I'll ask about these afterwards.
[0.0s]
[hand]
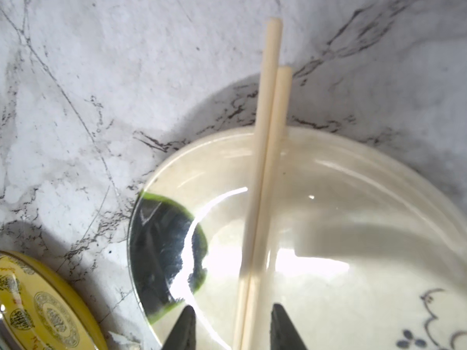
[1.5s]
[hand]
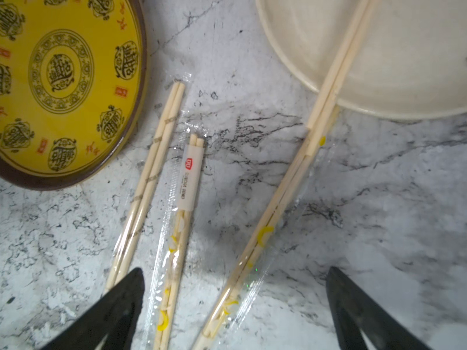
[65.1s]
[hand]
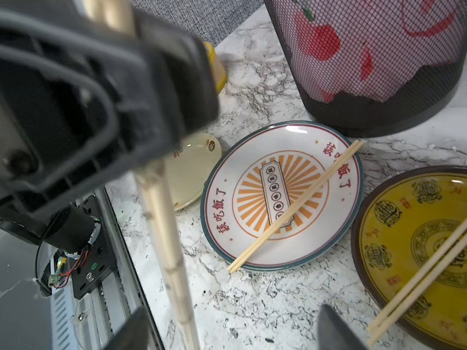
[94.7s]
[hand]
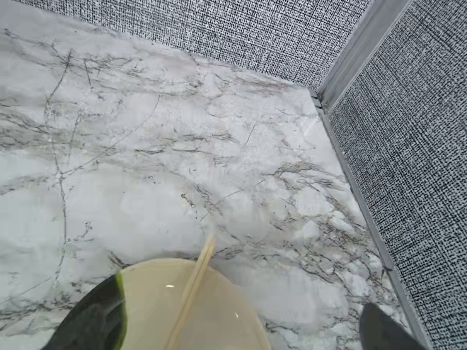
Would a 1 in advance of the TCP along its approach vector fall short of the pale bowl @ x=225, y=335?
yes
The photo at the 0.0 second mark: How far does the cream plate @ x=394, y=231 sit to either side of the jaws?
right: 2 in
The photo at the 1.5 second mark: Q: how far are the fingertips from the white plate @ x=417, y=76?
approx. 5 in
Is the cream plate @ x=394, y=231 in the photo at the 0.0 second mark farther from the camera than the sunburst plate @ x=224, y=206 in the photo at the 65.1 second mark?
no
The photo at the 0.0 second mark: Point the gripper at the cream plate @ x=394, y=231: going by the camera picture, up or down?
up
